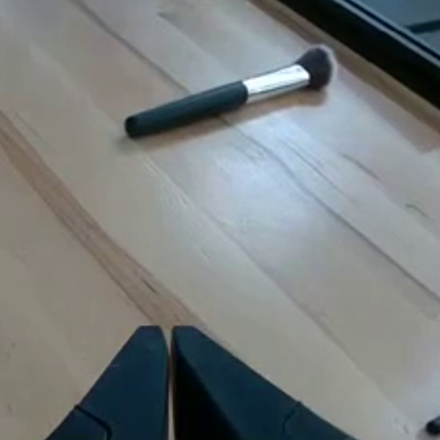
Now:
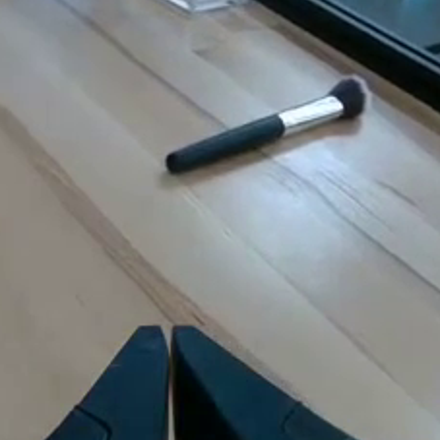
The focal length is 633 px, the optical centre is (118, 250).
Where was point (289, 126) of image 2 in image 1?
[253, 94]
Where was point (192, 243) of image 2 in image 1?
[148, 209]
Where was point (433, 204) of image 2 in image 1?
[394, 177]
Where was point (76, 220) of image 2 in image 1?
[28, 182]
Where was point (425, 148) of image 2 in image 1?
[389, 121]
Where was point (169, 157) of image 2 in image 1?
[128, 121]
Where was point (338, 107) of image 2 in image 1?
[304, 76]
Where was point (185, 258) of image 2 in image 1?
[139, 225]
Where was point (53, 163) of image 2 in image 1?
[6, 124]
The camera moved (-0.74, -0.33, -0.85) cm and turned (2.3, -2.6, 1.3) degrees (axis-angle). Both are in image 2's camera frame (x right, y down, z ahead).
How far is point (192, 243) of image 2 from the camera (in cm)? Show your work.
In image 1: (148, 209)
Lens distortion: small
With the camera's turn undone = (148, 209) rotated by (-2.3, 2.6, -1.3) degrees = (176, 233)
Disparity in x = 176 − 192 = -16 px
Pixels from centre = 176 − 118 = 58 px
Depth = (focal length × move right − pixels from centre × move ahead) / disparity = (633 × (-0.74) − 58 × (-0.85)) / (-16) = (-468.42 − (-49.3)) / (-16) = -419.12 / (-16) = 26.2 cm
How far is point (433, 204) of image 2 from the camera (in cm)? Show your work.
In image 1: (394, 177)
Lens distortion: small
With the camera's turn undone = (394, 177) rotated by (-2.3, 2.6, -1.3) degrees = (426, 195)
Disparity in y = 195 − 204 = -9 px, too small to triangulate
Estimated depth ≈ 29.9 cm
